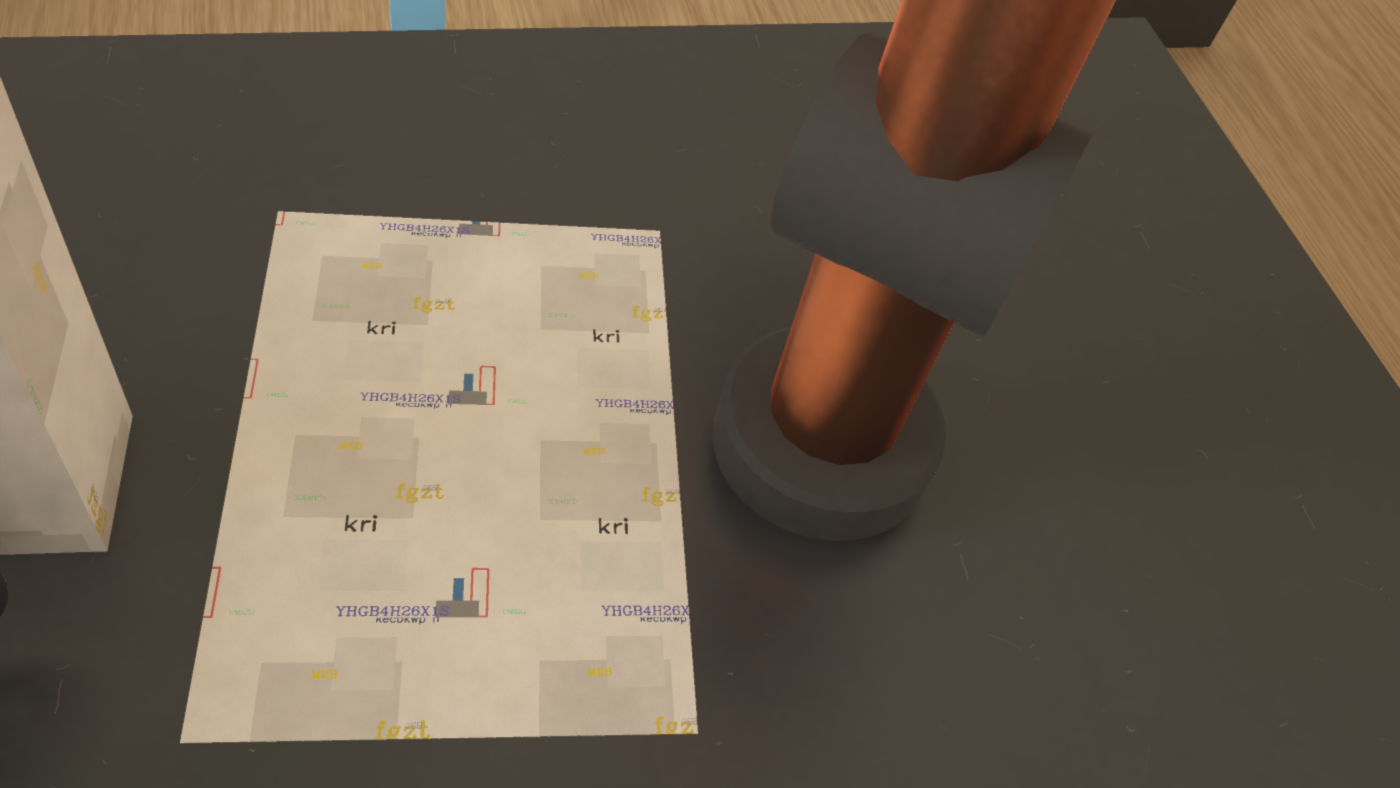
<question>Along the viewing direction, how far away is the spot at pixel 879,349? Tell me briefly.</question>
<answer>I'd say 50 centimetres.</answer>
<question>Any idea how far the spot at pixel 871,687 is from the spot at pixel 879,349? Tell me briefly.</question>
<answer>16 centimetres or so.</answer>
<question>As seen in the photo, which lies farther from the camera: the spot at pixel 62,389 or the spot at pixel 387,409? Tell me briefly.</question>
<answer>The spot at pixel 387,409, I'd say.</answer>
